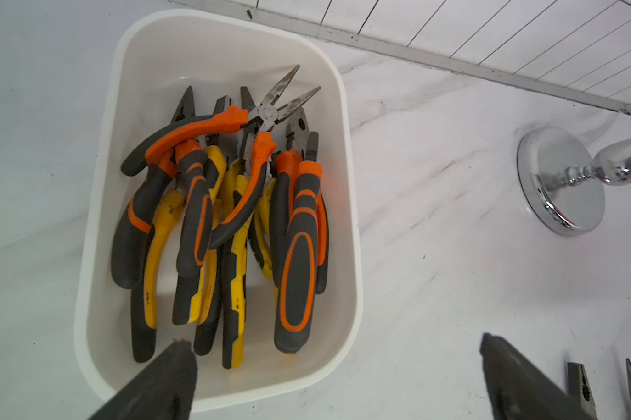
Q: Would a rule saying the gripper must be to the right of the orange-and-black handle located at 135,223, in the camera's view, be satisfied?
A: Yes.
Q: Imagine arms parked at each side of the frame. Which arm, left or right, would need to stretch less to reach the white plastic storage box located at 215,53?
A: Left.
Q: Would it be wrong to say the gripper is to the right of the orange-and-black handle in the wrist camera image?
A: No.
